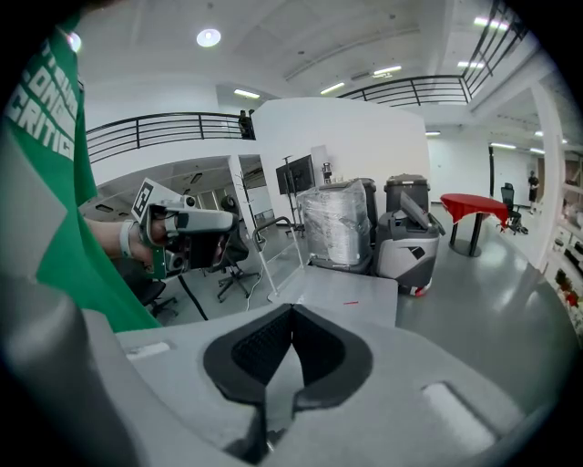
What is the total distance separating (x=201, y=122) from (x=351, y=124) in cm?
340.5

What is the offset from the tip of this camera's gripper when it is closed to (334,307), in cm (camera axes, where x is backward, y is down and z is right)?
(-88.2, 47.7, 34.5)

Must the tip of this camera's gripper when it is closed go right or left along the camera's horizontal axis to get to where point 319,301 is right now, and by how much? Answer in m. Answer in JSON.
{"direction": "right", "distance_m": 0.241}

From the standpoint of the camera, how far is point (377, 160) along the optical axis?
1.932 metres

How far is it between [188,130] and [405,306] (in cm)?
486.4

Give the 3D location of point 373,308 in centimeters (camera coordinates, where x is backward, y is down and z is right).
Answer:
(-88.2, 51.4, 60.9)

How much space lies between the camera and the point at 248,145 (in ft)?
10.968

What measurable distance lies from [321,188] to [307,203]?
9.17 inches

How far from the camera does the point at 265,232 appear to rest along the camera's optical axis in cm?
413.5

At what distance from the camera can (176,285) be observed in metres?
2.138

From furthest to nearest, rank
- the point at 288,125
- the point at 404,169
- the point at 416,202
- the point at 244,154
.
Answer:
the point at 244,154
the point at 288,125
the point at 404,169
the point at 416,202

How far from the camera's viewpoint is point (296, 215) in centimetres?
336.3

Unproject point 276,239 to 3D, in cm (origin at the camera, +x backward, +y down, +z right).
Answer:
(-335.5, -0.5, -36.3)

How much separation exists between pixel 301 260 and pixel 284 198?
2.558 metres

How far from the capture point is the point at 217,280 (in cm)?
208.2

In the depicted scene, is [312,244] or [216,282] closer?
[312,244]

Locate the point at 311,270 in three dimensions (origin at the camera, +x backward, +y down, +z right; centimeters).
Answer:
(-151.8, 34.5, 23.2)

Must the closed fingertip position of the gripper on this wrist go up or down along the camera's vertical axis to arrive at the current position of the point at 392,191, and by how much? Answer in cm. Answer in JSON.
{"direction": "up", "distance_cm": 65.3}

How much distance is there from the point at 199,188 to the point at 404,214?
643.3cm

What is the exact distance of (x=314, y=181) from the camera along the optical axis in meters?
2.617

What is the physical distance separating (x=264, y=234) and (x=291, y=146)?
7.965 ft

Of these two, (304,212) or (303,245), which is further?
(303,245)

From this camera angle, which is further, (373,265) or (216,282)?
(216,282)

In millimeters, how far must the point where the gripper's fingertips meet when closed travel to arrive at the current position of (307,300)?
1136

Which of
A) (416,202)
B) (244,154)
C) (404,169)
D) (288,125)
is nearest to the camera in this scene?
(416,202)

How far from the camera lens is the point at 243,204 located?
3.422m

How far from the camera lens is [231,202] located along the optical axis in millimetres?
1525
